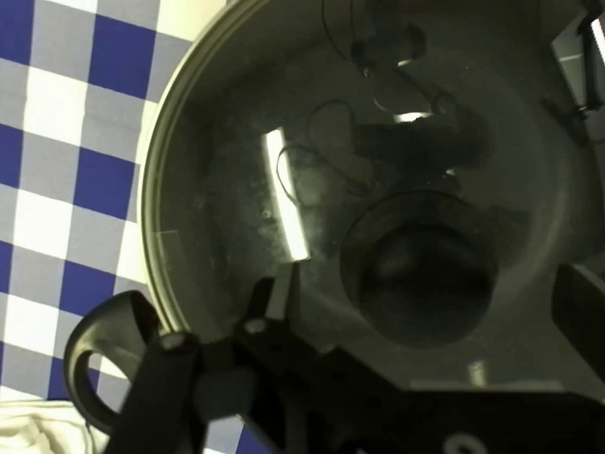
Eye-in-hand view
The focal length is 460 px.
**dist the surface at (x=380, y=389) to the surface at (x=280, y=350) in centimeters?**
2.9 cm.

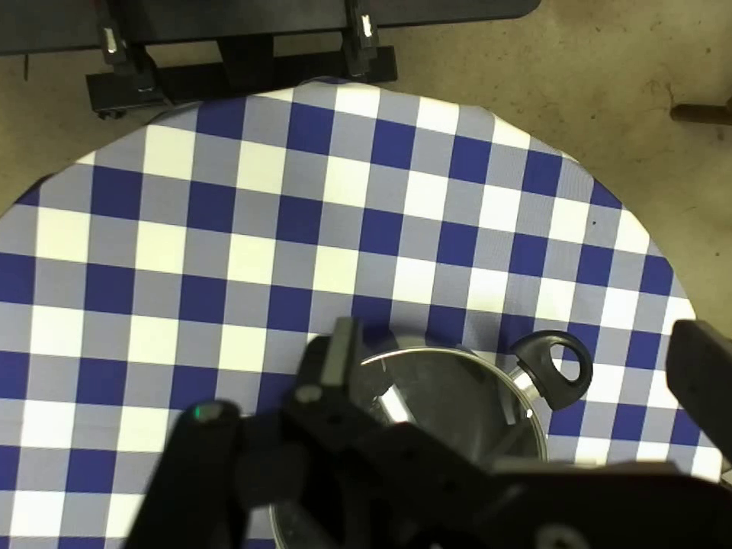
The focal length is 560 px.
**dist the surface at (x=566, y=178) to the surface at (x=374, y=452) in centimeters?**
54.6 cm.

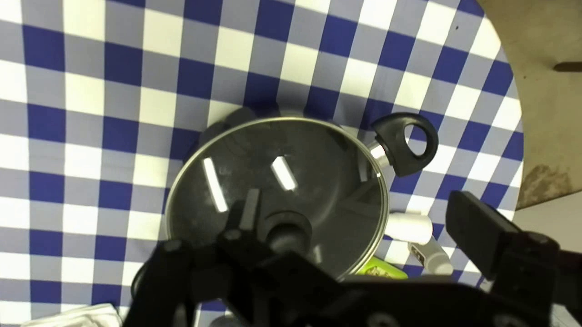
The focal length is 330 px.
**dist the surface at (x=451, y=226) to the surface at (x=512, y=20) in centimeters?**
127.6 cm.

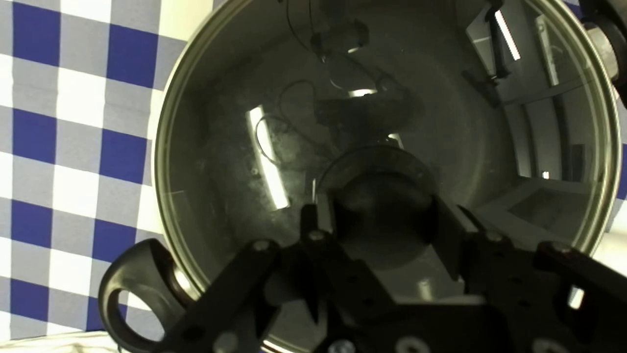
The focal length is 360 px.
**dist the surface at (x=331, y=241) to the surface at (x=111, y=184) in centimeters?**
28.0 cm.

